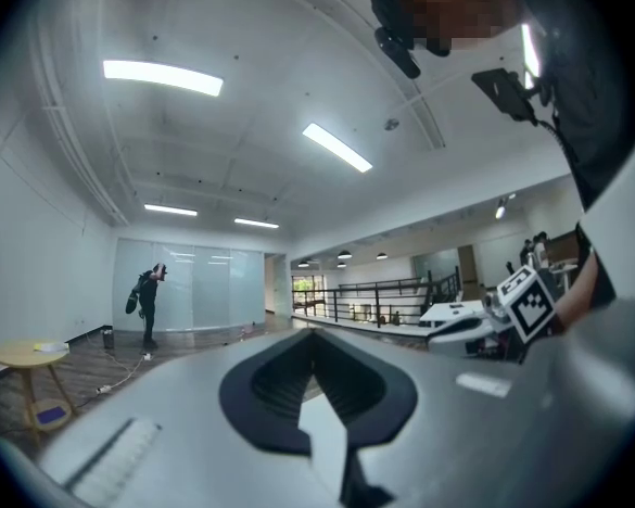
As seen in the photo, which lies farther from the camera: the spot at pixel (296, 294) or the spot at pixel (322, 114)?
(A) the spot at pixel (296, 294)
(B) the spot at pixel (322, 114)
A
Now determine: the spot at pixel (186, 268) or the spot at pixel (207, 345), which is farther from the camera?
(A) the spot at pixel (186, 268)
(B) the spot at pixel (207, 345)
A
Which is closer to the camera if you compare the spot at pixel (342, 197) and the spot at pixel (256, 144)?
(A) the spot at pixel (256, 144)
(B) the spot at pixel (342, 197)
A
